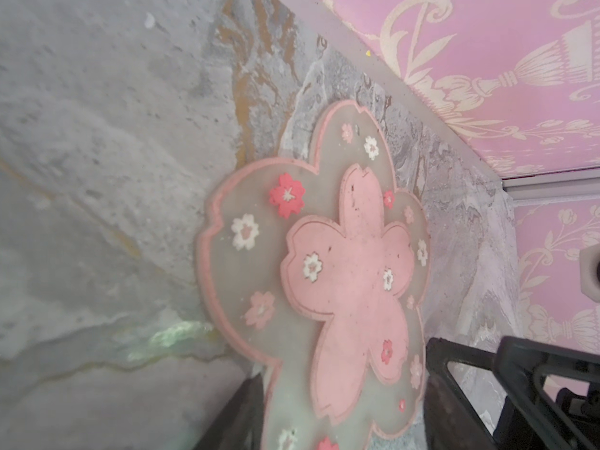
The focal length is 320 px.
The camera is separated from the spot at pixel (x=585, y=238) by 42.7 centimetres.
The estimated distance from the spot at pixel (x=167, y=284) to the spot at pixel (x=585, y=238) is 57.0 centimetres.
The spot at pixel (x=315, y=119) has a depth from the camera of 13.3 centimetres.
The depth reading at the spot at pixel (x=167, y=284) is 8.8 centimetres.
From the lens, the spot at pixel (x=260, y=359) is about 10.6 centimetres away.
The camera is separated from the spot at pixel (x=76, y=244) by 7.6 centimetres.
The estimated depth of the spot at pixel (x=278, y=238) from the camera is 11.4 centimetres.
